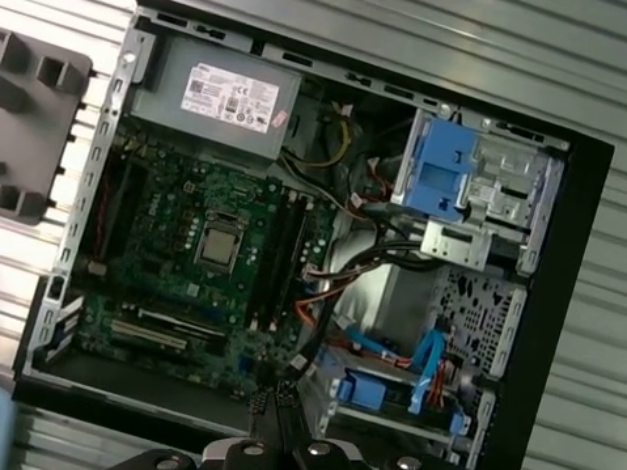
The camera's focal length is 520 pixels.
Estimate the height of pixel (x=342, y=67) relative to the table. 169mm.
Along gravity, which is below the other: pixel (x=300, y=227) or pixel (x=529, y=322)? Pixel (x=300, y=227).
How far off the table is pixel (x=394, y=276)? 0mm.
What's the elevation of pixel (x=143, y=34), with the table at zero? 170mm.
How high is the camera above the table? 603mm.
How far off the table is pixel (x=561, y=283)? 174mm.
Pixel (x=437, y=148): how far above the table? 170mm.
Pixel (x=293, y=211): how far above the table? 21mm.
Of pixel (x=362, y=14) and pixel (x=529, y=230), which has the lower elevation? Pixel (x=362, y=14).
